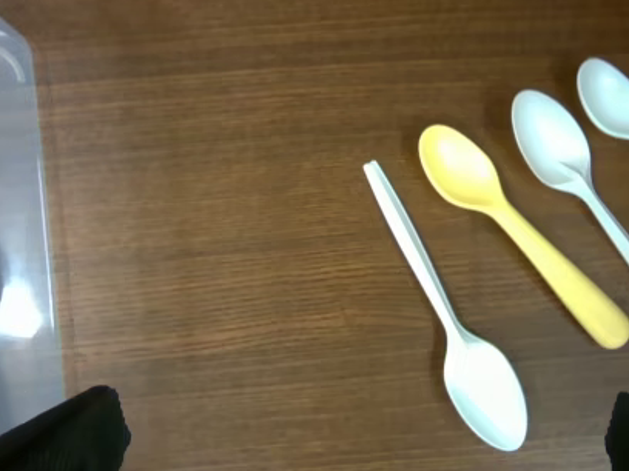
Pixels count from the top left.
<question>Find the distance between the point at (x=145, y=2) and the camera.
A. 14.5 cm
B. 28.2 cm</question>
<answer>B</answer>
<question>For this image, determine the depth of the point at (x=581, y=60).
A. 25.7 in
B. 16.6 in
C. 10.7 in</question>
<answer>C</answer>
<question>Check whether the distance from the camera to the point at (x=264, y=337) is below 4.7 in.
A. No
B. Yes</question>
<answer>A</answer>
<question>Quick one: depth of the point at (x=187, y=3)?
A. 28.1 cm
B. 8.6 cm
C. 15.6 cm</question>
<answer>A</answer>
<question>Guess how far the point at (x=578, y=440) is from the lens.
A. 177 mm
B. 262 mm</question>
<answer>B</answer>
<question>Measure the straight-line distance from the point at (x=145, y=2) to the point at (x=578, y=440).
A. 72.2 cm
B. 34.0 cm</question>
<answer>B</answer>
